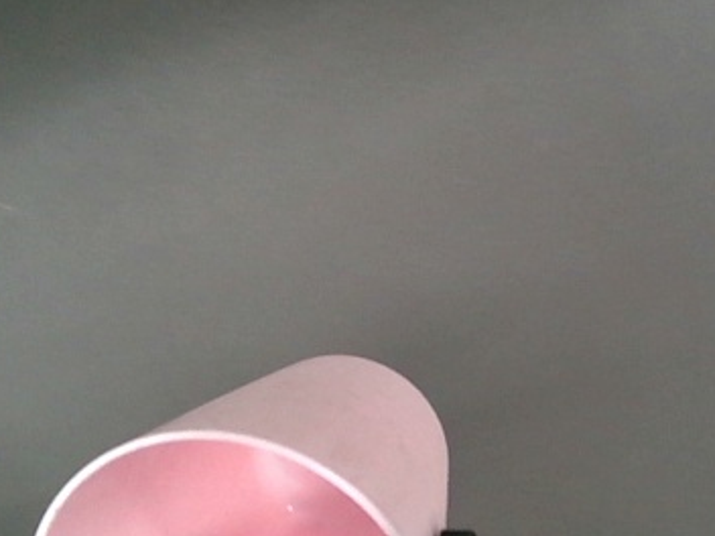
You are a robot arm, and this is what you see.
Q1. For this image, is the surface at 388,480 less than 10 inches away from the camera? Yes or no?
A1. yes

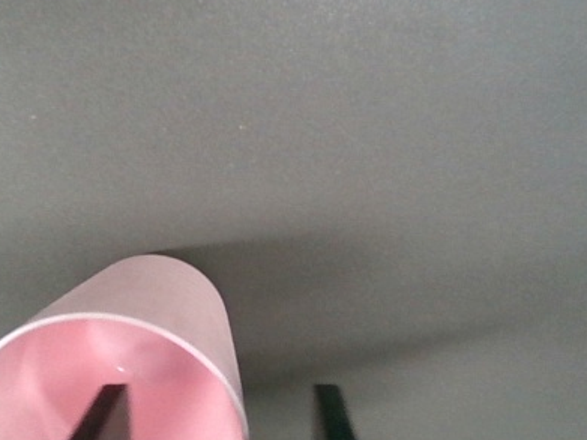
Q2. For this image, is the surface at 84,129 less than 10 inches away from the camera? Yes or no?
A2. yes

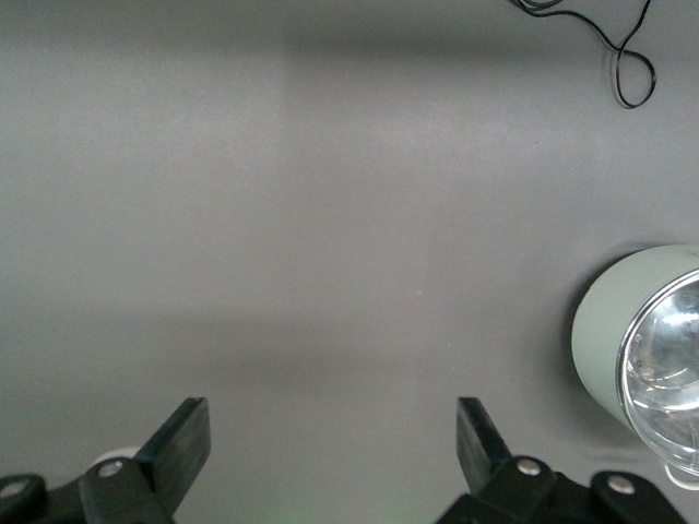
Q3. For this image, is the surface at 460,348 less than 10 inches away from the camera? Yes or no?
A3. no

